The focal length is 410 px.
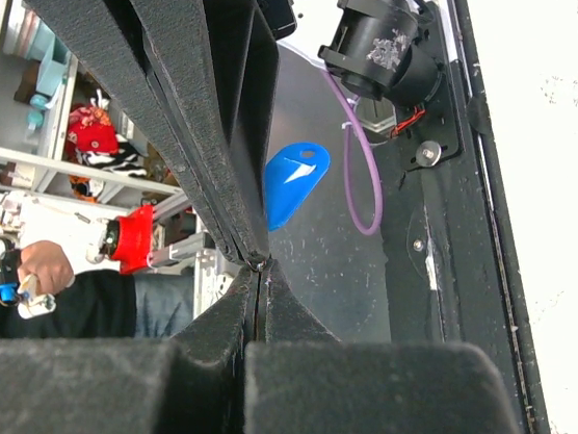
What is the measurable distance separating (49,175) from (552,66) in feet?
6.705

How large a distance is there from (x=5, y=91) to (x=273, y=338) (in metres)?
2.504

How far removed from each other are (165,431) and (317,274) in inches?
20.82

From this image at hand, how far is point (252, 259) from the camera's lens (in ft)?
0.410

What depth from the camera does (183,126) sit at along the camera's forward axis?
107 millimetres

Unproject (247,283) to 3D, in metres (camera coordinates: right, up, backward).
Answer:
(-0.012, -0.019, -0.116)

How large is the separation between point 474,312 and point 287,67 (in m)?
0.498

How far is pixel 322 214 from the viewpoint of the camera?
22.52 inches

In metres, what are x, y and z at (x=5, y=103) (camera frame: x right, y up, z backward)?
(-1.440, 0.576, -2.014)

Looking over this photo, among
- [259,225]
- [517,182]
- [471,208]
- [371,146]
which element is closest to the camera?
[259,225]

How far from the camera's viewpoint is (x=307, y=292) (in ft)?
1.867

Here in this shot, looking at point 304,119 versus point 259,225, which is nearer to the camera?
point 259,225

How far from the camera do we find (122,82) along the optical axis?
0.330 feet

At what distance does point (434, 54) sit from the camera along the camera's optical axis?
46.6 centimetres

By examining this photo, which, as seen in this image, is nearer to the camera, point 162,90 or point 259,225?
point 162,90

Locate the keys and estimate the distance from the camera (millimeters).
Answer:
(293, 182), 132 millimeters

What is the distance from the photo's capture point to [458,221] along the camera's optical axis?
0.419 meters

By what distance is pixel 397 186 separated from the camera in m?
0.481
